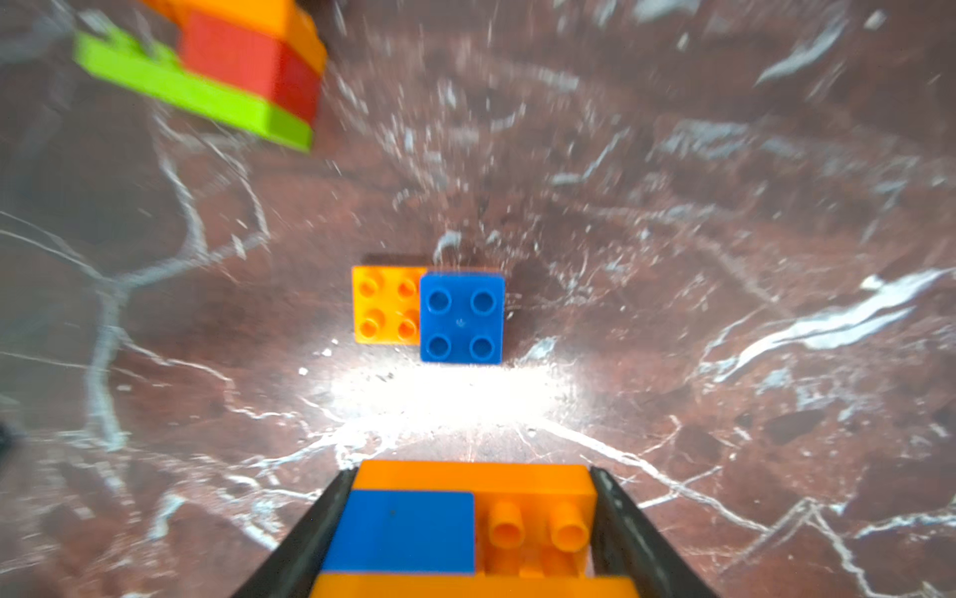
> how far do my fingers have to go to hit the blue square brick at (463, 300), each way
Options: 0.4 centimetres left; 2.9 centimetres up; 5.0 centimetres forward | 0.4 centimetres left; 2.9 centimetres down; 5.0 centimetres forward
0.4 centimetres left; 2.9 centimetres up; 5.0 centimetres forward
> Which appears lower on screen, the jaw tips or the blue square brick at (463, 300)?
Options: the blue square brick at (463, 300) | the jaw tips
the jaw tips
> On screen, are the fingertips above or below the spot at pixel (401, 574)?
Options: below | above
above
